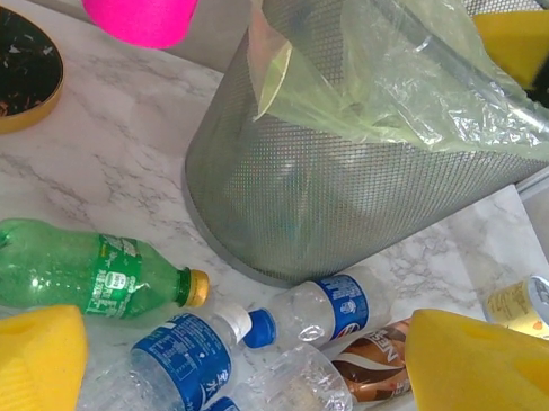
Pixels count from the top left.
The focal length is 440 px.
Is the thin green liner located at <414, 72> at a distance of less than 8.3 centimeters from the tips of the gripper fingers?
No
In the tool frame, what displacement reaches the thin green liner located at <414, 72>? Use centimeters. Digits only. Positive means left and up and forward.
(-7.7, 2.0, 14.0)
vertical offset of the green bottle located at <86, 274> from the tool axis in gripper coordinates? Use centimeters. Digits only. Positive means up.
-12.4
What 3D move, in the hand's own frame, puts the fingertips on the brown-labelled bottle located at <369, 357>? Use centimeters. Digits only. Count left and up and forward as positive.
(-10.6, -24.1, 19.6)
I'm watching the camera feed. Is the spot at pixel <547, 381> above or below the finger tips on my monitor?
Below
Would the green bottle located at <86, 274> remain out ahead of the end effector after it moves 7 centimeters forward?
Yes
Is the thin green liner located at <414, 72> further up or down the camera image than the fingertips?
Up
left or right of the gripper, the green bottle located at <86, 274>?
left
